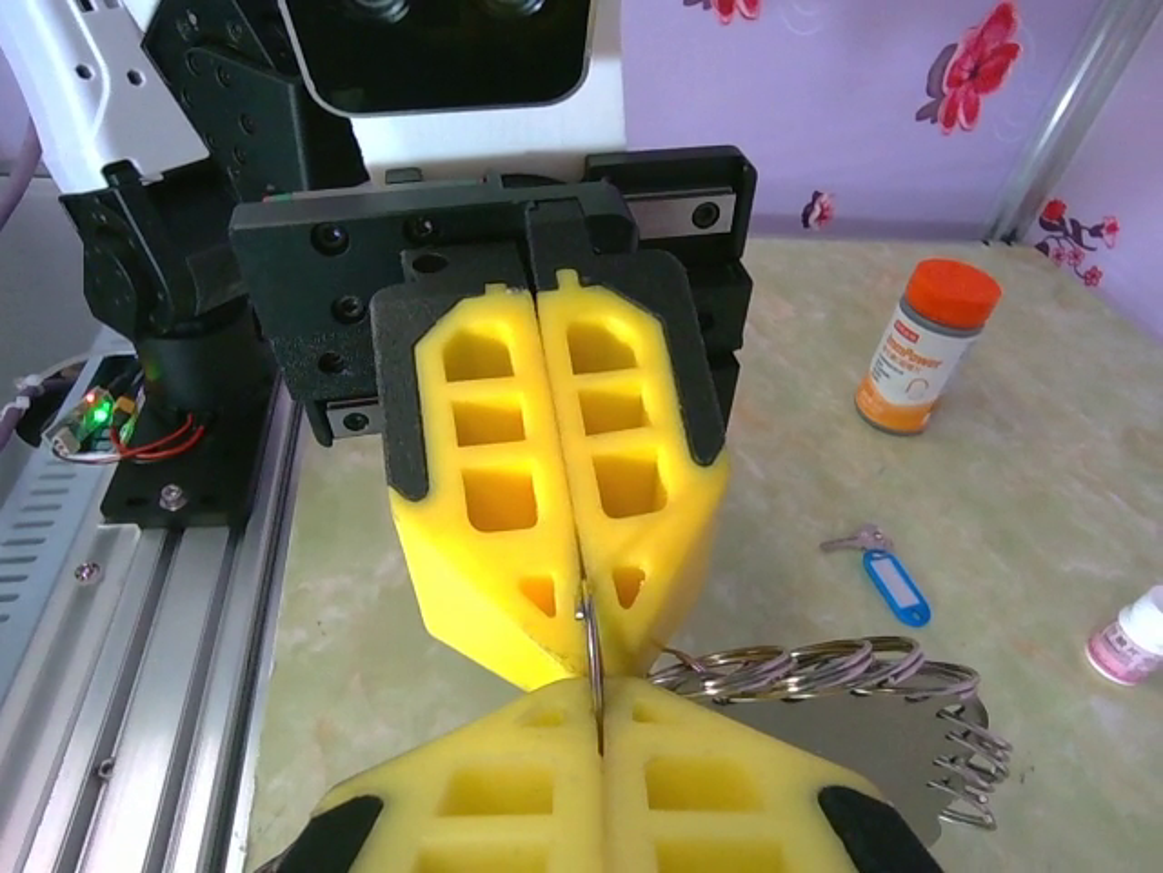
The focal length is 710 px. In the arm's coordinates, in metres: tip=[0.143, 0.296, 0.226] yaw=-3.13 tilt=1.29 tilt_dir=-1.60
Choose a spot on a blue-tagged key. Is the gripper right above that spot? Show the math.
Blue-tagged key: pixel (885, 571)
Going straight down, the gripper lands at: (599, 715)
Error right in the image ≈ 0.191 m
Error up in the image ≈ 0.199 m
Image right, in the arm's axes = (cos(yaw), sin(yaw)) = (cos(-3.13), sin(-3.13)) = (-1.000, -0.012)
Image up, in the arm's axes = (-sin(yaw), cos(yaw)) = (0.012, -1.000)
Move = error right * image right + error up * image up = 0.191 * (-1.000, -0.012) + 0.199 * (0.012, -1.000) = (-0.189, -0.201) m
New position = tip + move = (0.143, 0.296) + (-0.189, -0.201) = (-0.046, 0.095) m
Length of the move = sqrt((-0.189)^2 + (-0.201)^2) = 0.276 m
Lined up (within 0.02 m)? 0.276 >= 0.02, so no
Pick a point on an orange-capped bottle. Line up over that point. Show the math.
Orange-capped bottle: pixel (951, 299)
Going straight down, the gripper lands at: (599, 715)
Error right in the image ≈ 0.228 m
Error up in the image ≈ 0.318 m
Image right, in the arm's axes = (cos(yaw), sin(yaw)) = (cos(-3.13), sin(-3.13)) = (-1.000, -0.012)
Image up, in the arm's axes = (-sin(yaw), cos(yaw)) = (0.012, -1.000)
Move = error right * image right + error up * image up = 0.228 * (-1.000, -0.012) + 0.318 * (0.012, -1.000) = (-0.224, -0.321) m
New position = tip + move = (0.143, 0.296) + (-0.224, -0.321) = (-0.081, -0.025) m
Length of the move = sqrt((-0.224)^2 + (-0.321)^2) = 0.391 m
Lined up to begin with (within 0.02 m)? 0.391 >= 0.02, so no
